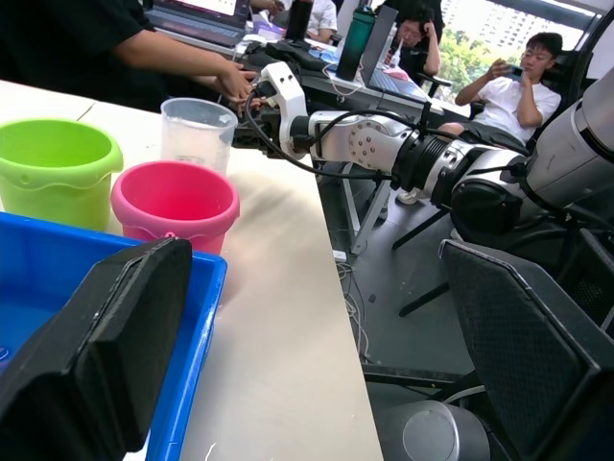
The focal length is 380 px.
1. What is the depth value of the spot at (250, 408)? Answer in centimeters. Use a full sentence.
The distance from the camera to the spot at (250, 408) is 27.1 cm.
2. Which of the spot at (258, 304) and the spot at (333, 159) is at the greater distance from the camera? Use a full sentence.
For the spot at (258, 304) versus the spot at (333, 159), the deeper object is the spot at (333, 159).
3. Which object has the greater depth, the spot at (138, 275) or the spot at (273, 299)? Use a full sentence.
Measured from the camera, the farther of the spot at (138, 275) and the spot at (273, 299) is the spot at (273, 299).
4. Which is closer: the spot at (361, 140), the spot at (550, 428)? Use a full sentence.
When the spot at (361, 140) and the spot at (550, 428) are compared by distance to the camera, the closer is the spot at (550, 428).
